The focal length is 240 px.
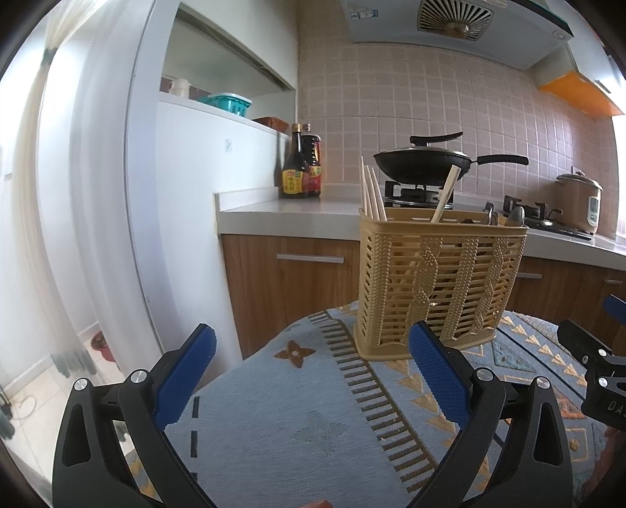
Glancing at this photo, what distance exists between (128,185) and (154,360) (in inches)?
12.09

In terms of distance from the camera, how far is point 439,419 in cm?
14.9

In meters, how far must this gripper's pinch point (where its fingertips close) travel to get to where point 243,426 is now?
0.120

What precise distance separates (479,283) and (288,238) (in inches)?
14.73

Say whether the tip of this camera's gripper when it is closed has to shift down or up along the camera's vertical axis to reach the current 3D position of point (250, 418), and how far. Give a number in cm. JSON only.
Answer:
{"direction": "down", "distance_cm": 9.9}

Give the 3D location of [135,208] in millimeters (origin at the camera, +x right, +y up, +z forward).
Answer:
(-271, 76, 289)

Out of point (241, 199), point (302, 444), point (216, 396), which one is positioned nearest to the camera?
point (302, 444)

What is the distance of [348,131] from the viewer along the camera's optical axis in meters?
0.916

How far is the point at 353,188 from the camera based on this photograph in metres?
0.973

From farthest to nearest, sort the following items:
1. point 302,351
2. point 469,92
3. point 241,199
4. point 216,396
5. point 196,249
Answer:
point 469,92 > point 241,199 > point 196,249 > point 302,351 > point 216,396

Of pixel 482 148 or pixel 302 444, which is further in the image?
pixel 482 148

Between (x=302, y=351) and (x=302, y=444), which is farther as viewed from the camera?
(x=302, y=351)

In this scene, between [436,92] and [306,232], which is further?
[436,92]

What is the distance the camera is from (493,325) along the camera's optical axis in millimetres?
222

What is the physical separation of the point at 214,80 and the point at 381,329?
99.4 cm

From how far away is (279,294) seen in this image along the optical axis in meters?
0.547

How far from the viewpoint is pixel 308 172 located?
80.6 cm

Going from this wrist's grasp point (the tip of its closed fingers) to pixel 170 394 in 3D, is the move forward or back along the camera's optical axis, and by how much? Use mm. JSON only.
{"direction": "back", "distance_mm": 67}

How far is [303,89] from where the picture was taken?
897 mm

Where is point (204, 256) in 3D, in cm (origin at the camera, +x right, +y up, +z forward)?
(-23.8, 0.6, 49.2)

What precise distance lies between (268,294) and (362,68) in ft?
3.296

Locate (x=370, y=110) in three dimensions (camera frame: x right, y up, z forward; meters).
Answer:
(0.246, 0.632, 0.861)

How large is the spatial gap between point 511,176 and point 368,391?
1.134 metres

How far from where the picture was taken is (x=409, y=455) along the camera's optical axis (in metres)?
0.123

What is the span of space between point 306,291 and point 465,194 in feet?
2.718

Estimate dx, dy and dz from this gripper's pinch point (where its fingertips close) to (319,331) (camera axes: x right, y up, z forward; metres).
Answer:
(0.008, -0.054, 0.152)

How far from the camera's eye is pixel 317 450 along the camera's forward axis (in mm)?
137
